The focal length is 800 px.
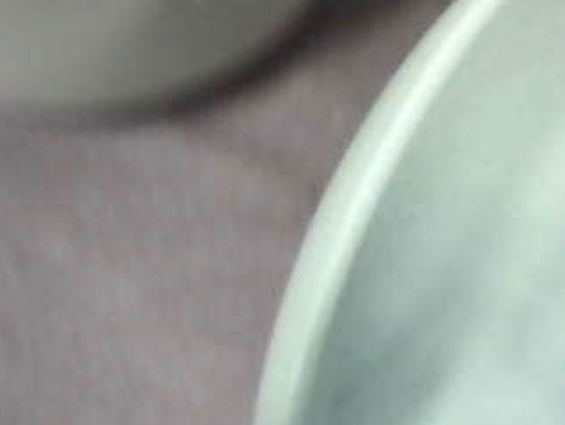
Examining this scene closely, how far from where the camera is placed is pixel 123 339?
1.063 ft

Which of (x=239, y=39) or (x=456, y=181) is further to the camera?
(x=239, y=39)

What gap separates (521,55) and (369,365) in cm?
5.6

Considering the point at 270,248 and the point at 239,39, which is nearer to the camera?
the point at 239,39

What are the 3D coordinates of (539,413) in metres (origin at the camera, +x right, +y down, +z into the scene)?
(0.052, 0.040, 0.161)

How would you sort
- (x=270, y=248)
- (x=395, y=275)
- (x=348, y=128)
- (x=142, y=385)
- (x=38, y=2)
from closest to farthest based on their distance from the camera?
1. (x=395, y=275)
2. (x=38, y=2)
3. (x=142, y=385)
4. (x=270, y=248)
5. (x=348, y=128)

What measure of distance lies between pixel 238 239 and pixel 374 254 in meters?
0.219

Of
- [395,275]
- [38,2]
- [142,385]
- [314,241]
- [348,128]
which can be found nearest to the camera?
[314,241]

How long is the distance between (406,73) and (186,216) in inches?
10.06

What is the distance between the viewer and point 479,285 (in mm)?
147

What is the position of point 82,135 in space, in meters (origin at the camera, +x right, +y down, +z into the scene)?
(-0.091, -0.035, 0.364)

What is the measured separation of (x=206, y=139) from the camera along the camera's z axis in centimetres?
36.3

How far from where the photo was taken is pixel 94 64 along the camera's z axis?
299 mm

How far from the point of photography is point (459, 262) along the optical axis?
142 mm

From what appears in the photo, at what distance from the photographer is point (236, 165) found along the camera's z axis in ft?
1.174

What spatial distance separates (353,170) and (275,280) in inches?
9.53

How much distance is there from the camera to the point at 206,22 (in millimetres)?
297

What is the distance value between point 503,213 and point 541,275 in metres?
0.018

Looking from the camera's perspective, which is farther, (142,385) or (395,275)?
(142,385)

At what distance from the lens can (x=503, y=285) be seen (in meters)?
0.151

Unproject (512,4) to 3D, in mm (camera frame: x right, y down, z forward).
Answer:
(35, -32, 127)

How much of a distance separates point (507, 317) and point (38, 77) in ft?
0.698

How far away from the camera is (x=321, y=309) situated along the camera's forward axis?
0.093 m
